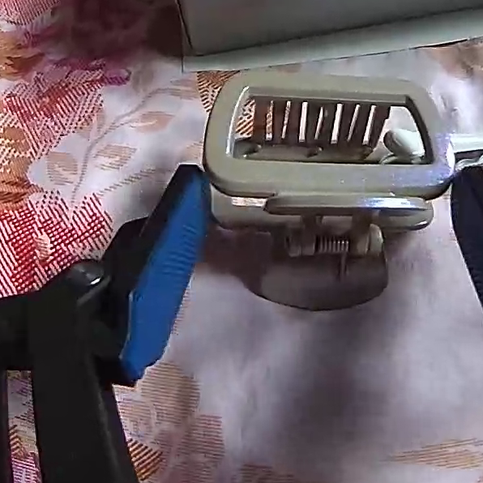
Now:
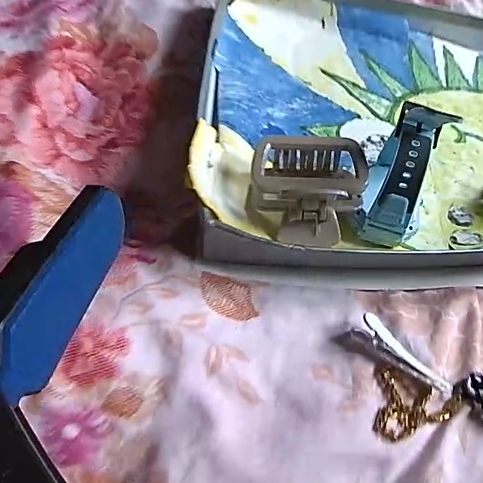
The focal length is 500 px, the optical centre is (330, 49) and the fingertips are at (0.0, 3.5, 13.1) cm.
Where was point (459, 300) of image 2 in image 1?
out of view
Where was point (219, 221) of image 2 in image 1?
out of view
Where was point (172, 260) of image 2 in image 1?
[152, 68]
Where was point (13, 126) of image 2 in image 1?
out of view
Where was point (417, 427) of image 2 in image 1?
out of view
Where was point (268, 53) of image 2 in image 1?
out of view
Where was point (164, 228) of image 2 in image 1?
[136, 30]
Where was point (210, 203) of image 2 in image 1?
out of view
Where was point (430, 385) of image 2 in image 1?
out of view
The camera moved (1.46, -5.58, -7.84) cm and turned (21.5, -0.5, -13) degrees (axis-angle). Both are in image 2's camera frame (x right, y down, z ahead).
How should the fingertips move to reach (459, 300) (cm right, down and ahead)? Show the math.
Same point in image 1: out of view, so can't triangulate
Depth by eye ≈ 24.5 cm
Right of the camera ≈ 7.1 cm
Down from the camera ≈ 13.8 cm
From the fingertips = (right, down, depth) − fingertips = (7.1, 13.8, 24.5) − (0.0, 3.5, 13.1) = (7.1, 10.3, 11.4) cm
Between the fingers? no
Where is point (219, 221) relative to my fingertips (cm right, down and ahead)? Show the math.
Same point in image 1: out of view, so can't triangulate
Depth by eye ≈ 22.3 cm
Right of the camera ≈ -5.3 cm
Down from the camera ≈ 8.1 cm
From the fingertips = (right, down, depth) − fingertips = (-5.3, 8.1, 22.3) − (0.0, 3.5, 13.1) = (-5.3, 4.6, 9.2) cm
Between the fingers? no
